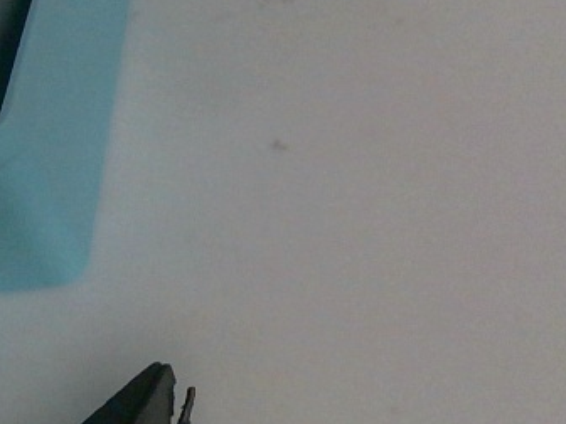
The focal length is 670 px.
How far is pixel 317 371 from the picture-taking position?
302 millimetres

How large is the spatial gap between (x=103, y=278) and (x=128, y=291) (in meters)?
0.015

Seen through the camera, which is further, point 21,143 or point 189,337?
point 189,337

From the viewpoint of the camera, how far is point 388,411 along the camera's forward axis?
0.938ft

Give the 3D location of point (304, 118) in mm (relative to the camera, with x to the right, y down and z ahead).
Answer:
(14, -57, 410)

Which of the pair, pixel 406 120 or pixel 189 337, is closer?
pixel 189 337

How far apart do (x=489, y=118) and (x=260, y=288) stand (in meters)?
0.181

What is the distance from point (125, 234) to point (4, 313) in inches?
2.64

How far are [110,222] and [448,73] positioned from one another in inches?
9.07

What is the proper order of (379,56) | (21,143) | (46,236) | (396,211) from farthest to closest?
(379,56), (396,211), (46,236), (21,143)

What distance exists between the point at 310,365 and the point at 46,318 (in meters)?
0.126

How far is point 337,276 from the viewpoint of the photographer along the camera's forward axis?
13.17 inches

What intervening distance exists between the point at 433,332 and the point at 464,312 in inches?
0.75

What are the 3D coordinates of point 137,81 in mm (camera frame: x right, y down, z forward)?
(-91, -83, 439)

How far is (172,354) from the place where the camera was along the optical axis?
1.027 feet

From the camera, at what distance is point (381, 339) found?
31.0cm

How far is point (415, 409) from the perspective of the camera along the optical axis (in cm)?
28.5

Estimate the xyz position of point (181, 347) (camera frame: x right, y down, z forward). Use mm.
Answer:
(-46, 62, 315)

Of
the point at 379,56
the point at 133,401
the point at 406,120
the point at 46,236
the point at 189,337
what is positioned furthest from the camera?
the point at 379,56

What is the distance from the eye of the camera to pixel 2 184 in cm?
25.3

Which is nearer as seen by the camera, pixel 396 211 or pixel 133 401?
pixel 133 401

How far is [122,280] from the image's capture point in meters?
0.340

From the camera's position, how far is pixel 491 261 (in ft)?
1.092
